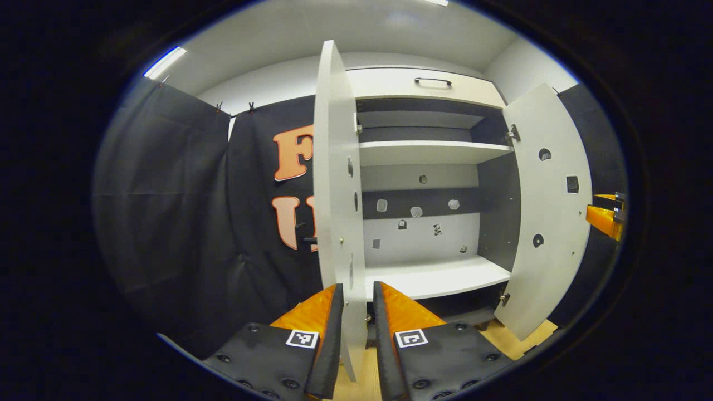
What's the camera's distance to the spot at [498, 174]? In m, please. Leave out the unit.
0.449
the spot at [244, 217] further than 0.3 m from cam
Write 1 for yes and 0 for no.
1
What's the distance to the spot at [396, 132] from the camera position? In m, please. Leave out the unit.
0.613
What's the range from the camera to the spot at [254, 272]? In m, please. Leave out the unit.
0.776
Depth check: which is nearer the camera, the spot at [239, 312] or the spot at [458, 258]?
spot at [458, 258]
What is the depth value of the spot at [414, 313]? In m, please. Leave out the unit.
0.096
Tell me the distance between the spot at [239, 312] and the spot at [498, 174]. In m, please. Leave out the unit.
1.473
